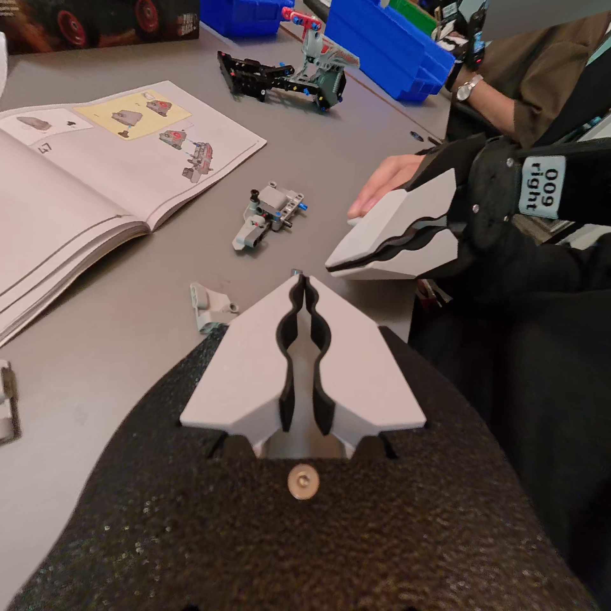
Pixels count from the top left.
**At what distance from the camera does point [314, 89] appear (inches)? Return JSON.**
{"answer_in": 14.6}

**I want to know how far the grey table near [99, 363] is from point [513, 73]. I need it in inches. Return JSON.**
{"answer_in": 48.9}

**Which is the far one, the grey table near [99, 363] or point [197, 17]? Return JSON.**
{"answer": "point [197, 17]"}

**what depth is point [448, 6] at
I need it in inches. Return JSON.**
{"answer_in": 43.1}

